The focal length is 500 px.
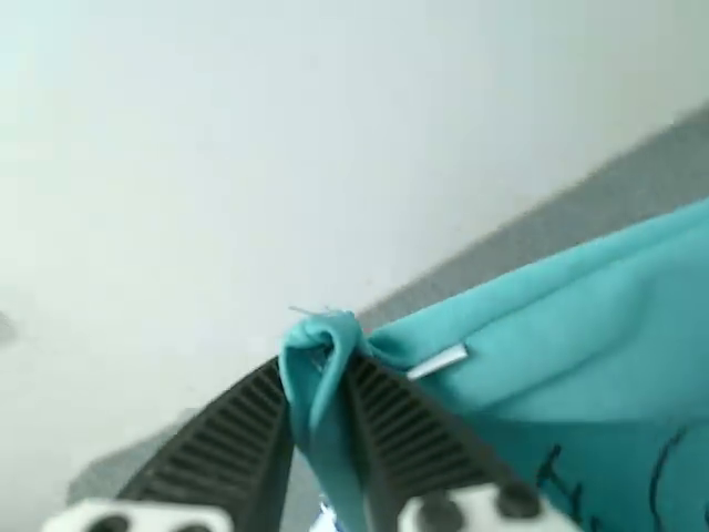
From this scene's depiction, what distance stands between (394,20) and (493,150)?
0.181 m

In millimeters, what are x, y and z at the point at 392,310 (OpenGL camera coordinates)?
(47, -52, -585)

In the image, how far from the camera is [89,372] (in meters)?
0.601

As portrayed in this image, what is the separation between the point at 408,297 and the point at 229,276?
209mm

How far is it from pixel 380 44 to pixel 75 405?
54.9 cm

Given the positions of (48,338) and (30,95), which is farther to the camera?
(48,338)

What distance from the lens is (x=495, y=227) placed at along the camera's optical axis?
605 mm

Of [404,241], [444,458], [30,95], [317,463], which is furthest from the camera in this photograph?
[404,241]

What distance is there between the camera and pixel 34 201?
0.494 metres

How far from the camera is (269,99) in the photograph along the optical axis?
1.615ft

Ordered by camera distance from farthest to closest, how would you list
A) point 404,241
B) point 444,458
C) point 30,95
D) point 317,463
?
point 404,241 > point 30,95 > point 317,463 > point 444,458

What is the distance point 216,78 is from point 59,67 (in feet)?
0.439

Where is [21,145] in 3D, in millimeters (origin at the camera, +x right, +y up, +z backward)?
(-307, 112, -466)

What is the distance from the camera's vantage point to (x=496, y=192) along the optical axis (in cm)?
59.3

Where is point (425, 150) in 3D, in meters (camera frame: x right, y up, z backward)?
(0.081, 0.128, -0.550)

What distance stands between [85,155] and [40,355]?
0.823 ft

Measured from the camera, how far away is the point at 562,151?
58.4cm

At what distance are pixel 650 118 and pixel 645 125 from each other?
10 mm

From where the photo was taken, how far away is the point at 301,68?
1.584ft

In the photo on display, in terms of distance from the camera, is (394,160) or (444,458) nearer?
(444,458)

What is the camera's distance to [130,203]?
51.6 cm

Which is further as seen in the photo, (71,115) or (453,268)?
(453,268)

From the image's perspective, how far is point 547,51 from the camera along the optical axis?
1.710 ft
